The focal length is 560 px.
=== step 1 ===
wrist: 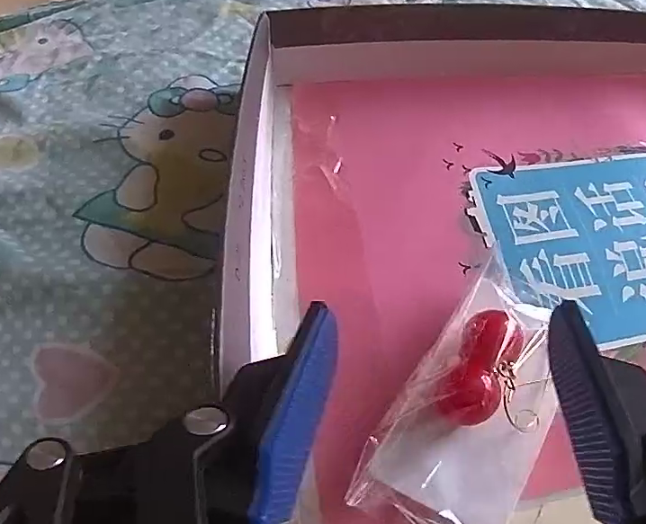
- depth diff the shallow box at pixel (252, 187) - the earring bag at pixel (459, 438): 4.0 cm.
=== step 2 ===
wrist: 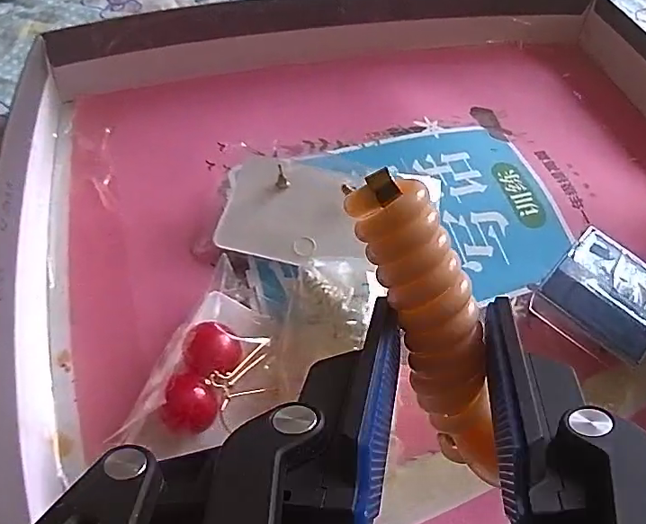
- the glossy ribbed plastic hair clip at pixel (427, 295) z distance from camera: 10.9 cm.
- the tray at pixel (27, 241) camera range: 17.6 cm.
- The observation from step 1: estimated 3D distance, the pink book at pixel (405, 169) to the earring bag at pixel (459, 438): 11.0 cm.
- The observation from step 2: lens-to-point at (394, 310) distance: 11.4 cm.
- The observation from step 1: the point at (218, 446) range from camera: 8.0 cm.
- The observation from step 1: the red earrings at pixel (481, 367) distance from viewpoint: 13.8 cm.
